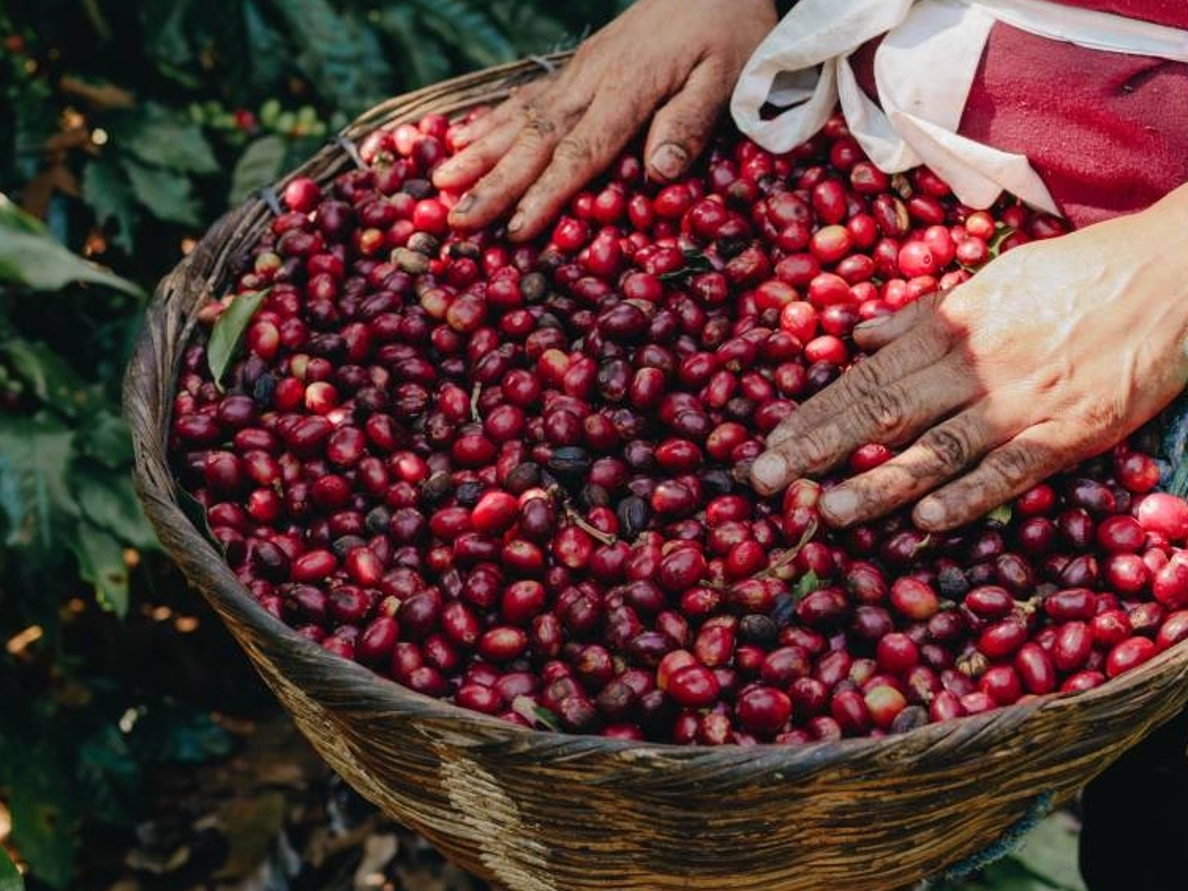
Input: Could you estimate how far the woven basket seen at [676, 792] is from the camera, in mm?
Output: 655 mm
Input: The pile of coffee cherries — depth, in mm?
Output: 808 mm
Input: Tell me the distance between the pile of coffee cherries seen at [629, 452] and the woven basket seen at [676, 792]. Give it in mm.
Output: 187 mm
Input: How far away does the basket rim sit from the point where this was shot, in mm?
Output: 661 mm
